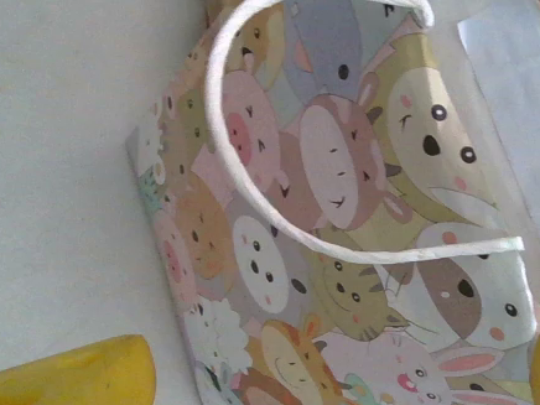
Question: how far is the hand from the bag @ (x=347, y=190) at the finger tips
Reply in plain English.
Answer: The gap between the jaw tips and the bag @ (x=347, y=190) is about 10.2 cm.

